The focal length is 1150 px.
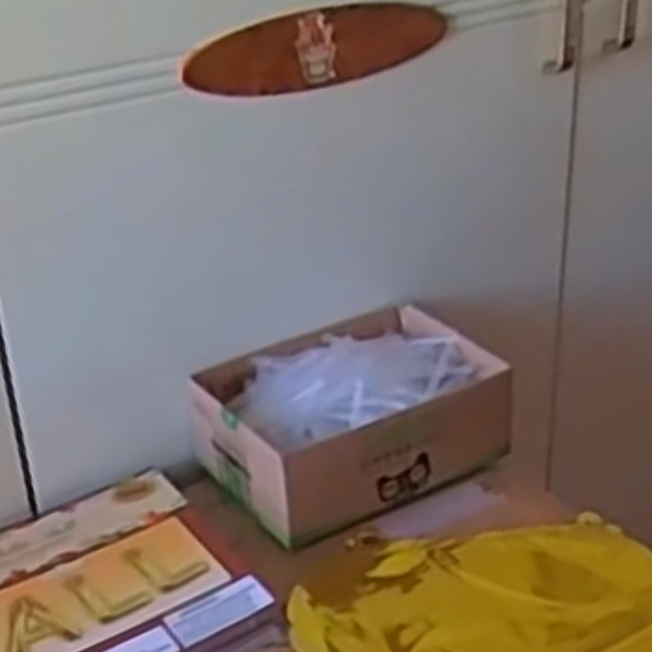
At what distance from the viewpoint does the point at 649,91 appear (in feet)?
4.558

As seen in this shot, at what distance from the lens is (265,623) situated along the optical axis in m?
0.661

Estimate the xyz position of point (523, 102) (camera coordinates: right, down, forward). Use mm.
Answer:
(149, -169, 860)

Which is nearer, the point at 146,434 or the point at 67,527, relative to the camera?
the point at 67,527

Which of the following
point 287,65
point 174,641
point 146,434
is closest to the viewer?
point 174,641

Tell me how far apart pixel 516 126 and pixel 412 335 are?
18.1 cm

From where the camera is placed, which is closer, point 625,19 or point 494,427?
point 494,427

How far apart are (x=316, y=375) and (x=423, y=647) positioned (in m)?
0.196

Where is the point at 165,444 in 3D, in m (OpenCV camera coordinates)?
(-0.113, 0.083, 0.814)

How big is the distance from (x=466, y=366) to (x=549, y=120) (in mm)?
218

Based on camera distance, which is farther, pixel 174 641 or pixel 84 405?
pixel 84 405

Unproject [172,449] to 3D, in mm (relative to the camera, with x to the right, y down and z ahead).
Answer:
(-107, 87, 814)

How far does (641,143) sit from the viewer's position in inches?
56.50

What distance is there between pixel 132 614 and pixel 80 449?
0.150m

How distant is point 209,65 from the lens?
698 mm

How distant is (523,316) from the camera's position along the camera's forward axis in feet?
3.113

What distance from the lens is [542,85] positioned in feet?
2.814

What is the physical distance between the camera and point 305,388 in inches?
29.48

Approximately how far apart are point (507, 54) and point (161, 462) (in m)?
0.383

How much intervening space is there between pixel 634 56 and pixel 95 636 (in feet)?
1.951

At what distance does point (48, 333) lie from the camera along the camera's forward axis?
755 millimetres

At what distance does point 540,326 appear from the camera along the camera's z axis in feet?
3.159

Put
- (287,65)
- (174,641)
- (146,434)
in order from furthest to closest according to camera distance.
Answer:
(146,434) > (287,65) > (174,641)
